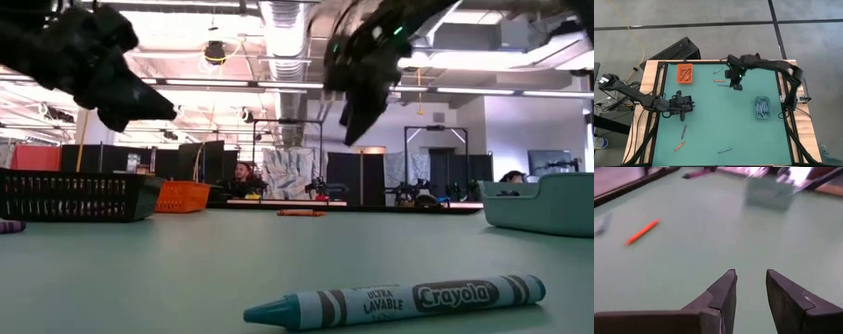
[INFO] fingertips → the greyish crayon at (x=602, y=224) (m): 0.34
